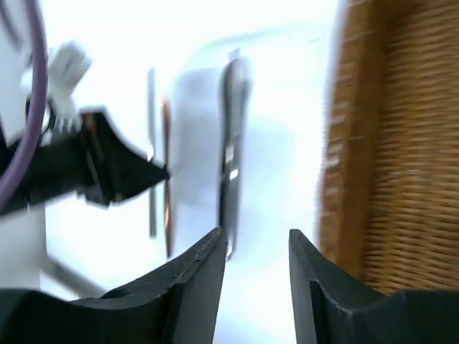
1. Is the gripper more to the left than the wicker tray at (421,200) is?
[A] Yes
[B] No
A
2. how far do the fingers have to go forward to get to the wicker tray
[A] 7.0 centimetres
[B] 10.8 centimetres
A
